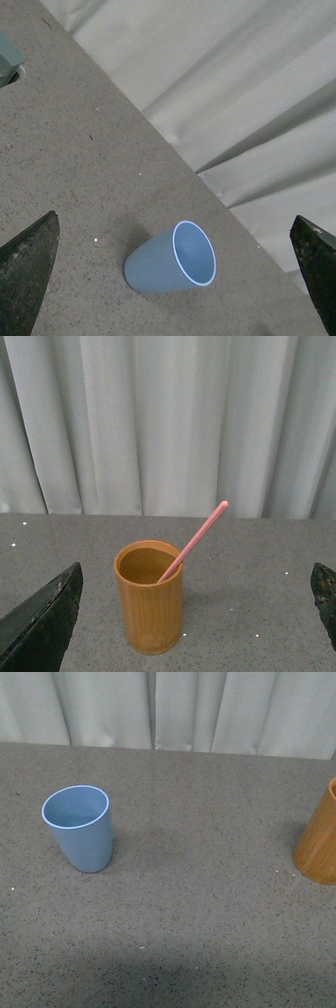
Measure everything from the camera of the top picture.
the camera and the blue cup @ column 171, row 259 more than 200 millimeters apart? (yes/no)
yes
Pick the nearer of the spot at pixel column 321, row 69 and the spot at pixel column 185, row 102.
spot at pixel column 321, row 69
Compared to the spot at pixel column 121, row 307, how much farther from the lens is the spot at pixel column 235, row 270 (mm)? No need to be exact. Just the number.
253
